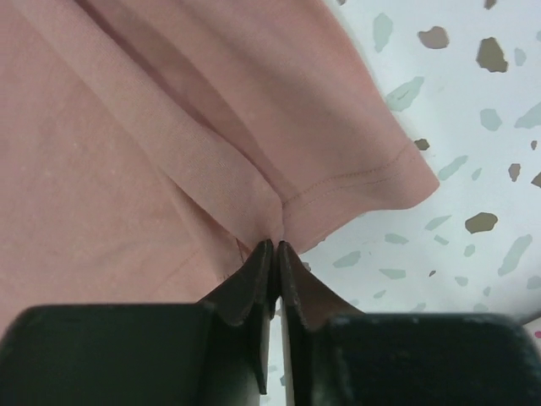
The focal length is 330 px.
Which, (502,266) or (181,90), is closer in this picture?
(181,90)

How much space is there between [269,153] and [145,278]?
0.343ft

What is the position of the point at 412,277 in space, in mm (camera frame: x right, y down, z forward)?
(86, 44, 209)

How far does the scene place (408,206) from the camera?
0.176 metres

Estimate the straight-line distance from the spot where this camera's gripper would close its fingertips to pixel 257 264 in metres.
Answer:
0.038

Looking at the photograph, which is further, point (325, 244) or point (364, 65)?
point (325, 244)

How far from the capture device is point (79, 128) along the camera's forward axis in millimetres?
151

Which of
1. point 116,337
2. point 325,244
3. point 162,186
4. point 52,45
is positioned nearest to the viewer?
point 116,337

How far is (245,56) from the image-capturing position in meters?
0.137

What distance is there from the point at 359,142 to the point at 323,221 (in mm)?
45

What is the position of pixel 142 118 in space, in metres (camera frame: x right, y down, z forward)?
(-0.059, -0.039, 0.146)

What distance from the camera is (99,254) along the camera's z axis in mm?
183

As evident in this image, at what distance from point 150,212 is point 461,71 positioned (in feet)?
0.538

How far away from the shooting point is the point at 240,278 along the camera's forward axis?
98 mm

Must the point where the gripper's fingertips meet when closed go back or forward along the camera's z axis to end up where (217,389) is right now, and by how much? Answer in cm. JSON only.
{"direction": "back", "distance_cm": 11.1}

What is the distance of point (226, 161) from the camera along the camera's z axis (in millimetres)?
156

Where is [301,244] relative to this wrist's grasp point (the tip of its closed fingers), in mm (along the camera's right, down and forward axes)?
(15, 2, 34)

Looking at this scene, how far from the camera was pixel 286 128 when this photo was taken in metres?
0.155

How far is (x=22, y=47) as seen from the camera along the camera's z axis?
0.134 m

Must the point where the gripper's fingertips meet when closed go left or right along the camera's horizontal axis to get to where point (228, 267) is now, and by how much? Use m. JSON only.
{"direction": "left", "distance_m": 0.025}

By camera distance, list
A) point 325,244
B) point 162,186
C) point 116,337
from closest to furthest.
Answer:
point 116,337 → point 162,186 → point 325,244

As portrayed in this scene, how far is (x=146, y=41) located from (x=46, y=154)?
0.073m

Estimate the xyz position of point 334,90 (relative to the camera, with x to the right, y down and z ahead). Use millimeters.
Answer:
(25, -51, 143)

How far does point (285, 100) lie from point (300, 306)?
0.100m

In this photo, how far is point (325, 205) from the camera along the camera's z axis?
17.2cm

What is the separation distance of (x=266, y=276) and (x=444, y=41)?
0.415 ft
